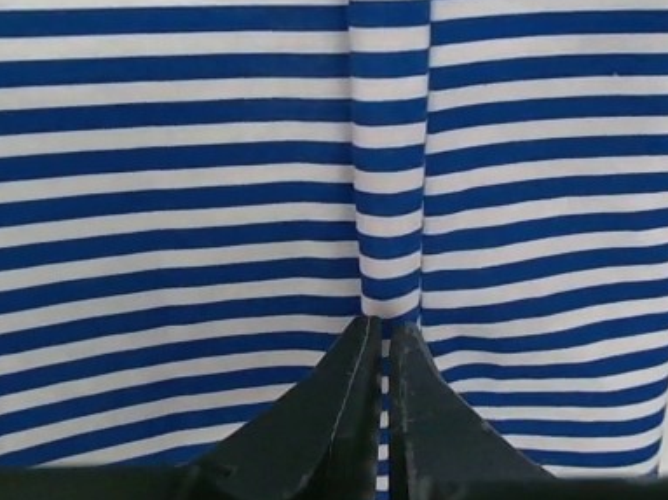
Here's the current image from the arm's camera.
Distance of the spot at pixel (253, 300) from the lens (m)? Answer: Around 0.163 m
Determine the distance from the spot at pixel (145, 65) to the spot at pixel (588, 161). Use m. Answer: Around 0.100 m
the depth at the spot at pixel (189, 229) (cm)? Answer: Around 15.5 cm
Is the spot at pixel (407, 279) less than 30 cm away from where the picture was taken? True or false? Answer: True
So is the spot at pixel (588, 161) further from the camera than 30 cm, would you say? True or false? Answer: False
